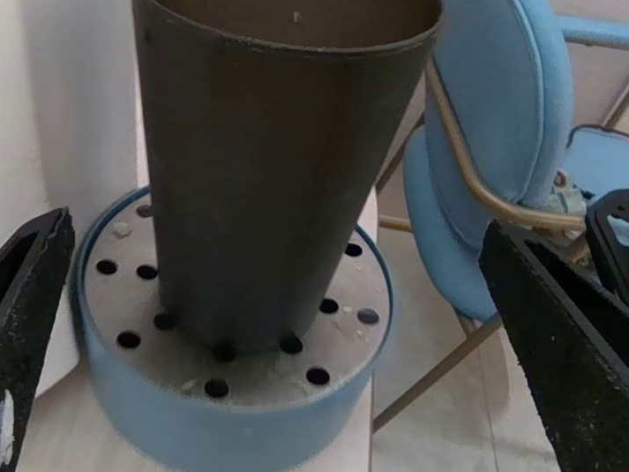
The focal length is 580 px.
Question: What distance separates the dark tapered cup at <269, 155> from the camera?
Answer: Around 14.6 cm

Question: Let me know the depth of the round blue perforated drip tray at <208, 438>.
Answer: Around 19.5 cm

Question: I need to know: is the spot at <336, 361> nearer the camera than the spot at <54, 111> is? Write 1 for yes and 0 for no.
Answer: 0

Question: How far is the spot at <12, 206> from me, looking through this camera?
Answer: Around 15.6 cm

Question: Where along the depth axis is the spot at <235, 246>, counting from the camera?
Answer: Around 17.1 cm

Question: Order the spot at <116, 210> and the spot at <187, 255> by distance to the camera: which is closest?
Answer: The spot at <187, 255>

